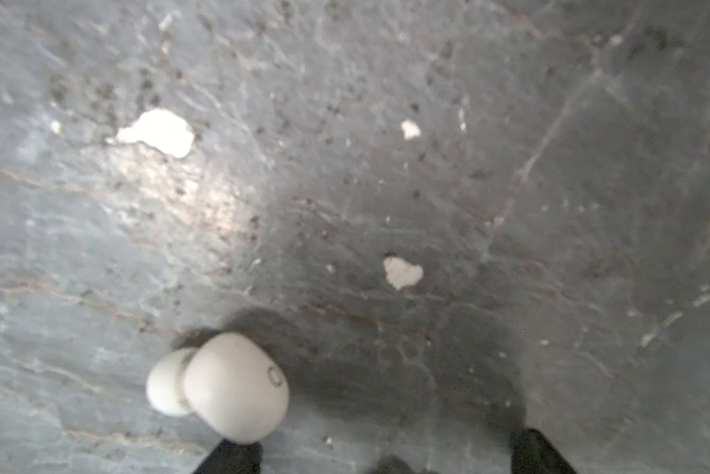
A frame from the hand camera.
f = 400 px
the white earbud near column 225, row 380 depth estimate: 7.5 centimetres
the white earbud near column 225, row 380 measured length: 2.7 centimetres
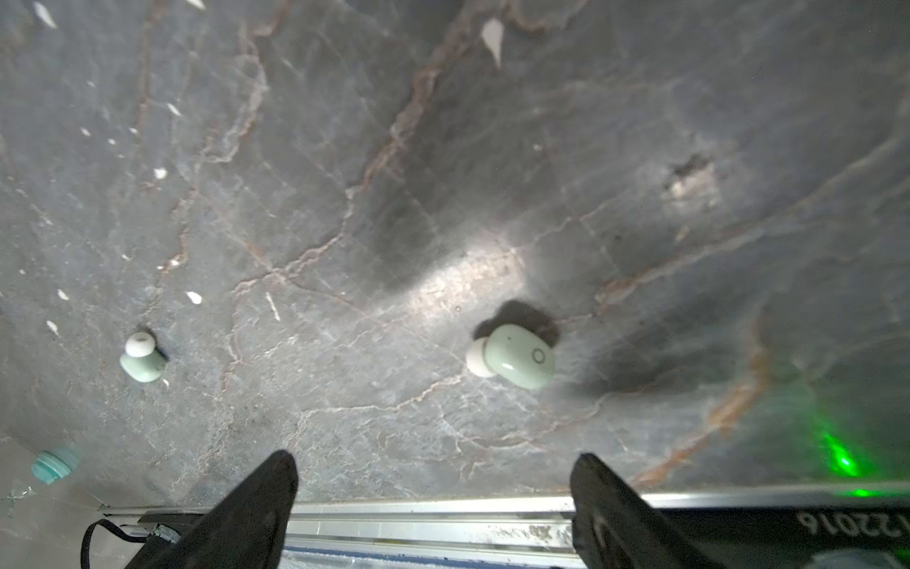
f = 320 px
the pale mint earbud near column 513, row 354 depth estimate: 9.3 centimetres
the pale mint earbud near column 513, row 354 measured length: 2.6 centimetres
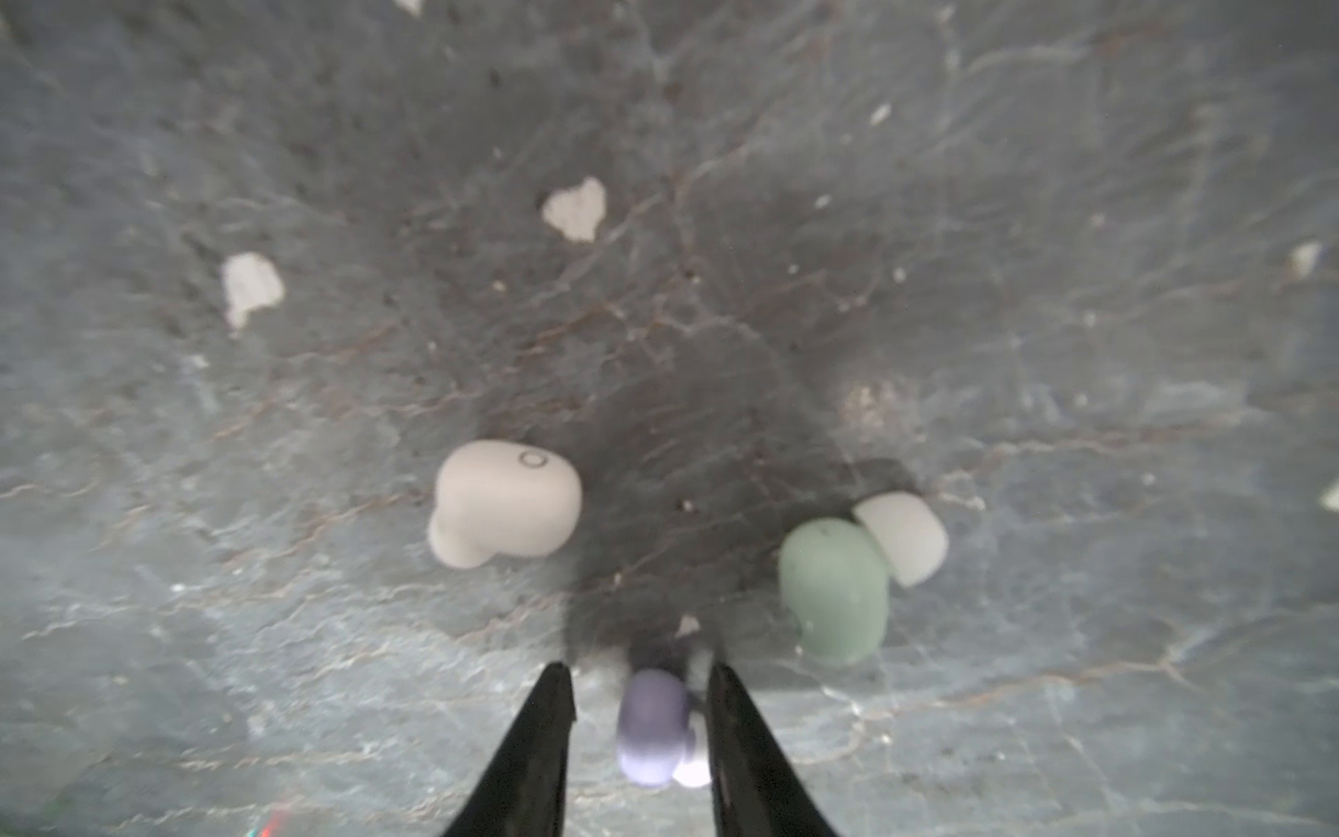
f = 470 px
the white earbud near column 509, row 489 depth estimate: 6.7 centimetres
